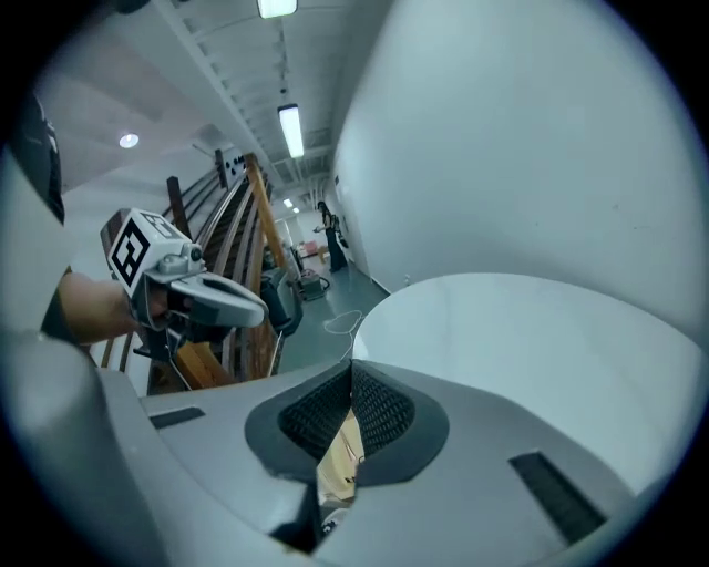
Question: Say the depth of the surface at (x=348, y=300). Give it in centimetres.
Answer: 234.1 cm

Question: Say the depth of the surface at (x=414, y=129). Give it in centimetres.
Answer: 70.2 cm

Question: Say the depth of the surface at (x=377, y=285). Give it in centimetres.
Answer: 250.5 cm

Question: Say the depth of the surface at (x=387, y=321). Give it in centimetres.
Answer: 41.4 cm

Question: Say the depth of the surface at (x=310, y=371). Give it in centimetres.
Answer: 9.0 cm

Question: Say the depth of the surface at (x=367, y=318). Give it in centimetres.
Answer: 44.9 cm

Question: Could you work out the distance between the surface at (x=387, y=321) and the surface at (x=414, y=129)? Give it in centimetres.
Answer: 101.3 cm

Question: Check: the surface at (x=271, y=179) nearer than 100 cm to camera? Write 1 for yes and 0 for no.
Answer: 0

